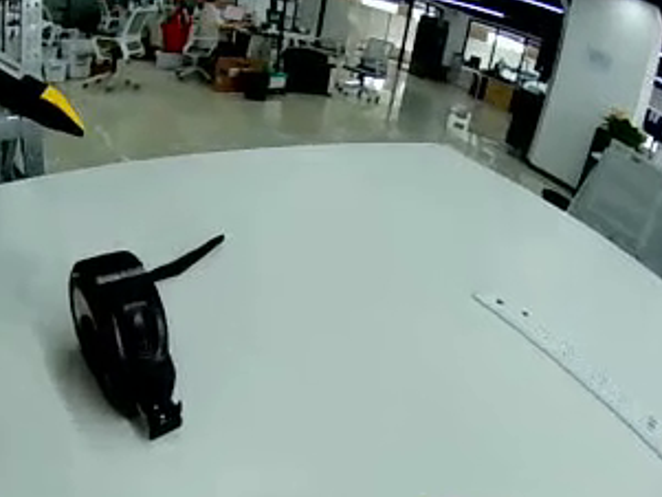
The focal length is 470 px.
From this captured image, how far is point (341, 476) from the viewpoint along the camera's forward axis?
26.3 cm

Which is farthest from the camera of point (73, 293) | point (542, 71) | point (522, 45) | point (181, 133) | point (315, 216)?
point (522, 45)

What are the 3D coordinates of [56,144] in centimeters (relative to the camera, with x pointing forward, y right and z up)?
(254.4, -170.0, 71.4)

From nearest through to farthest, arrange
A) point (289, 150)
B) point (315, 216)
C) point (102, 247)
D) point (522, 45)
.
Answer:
point (102, 247) < point (315, 216) < point (289, 150) < point (522, 45)

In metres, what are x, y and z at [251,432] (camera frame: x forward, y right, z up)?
(0.275, -0.047, -0.116)

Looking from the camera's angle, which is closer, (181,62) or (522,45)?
(181,62)

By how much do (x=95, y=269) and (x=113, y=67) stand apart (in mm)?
4434

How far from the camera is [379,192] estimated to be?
0.71 metres

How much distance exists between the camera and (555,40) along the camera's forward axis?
4.49 metres

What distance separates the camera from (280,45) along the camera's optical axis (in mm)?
4418

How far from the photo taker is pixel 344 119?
13.621 ft

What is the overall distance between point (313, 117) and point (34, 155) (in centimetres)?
326.9

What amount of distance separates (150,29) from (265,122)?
2119 mm

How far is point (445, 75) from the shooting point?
572.3 cm

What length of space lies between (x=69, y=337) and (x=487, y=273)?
1.562 ft

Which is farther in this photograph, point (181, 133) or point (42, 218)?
point (181, 133)

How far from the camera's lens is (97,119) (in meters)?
3.00

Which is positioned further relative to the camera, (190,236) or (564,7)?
(564,7)

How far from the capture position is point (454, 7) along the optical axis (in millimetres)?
5537

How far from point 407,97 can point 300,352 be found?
524.8 centimetres

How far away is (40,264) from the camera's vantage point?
0.36 metres

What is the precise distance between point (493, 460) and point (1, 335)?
38.0cm

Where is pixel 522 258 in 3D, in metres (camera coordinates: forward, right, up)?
(0.646, 0.283, -0.008)
